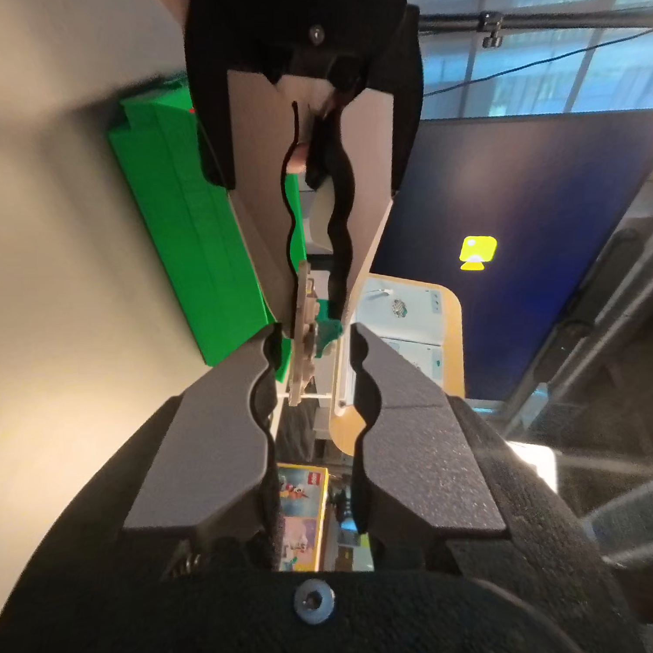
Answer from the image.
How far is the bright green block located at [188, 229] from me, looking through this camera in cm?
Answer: ~31.9 cm
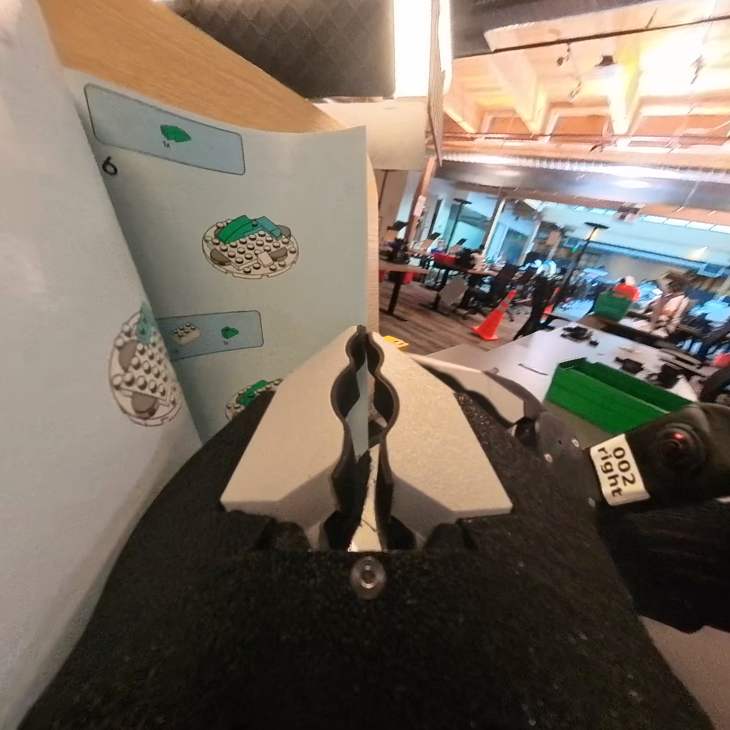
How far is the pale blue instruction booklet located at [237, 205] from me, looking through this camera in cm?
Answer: ~14.5 cm
